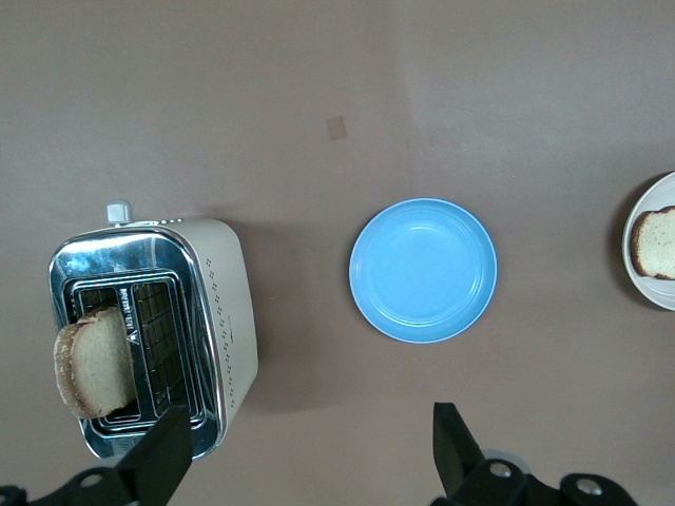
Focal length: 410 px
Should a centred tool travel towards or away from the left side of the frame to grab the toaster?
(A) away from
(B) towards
B
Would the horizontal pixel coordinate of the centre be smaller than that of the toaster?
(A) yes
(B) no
B
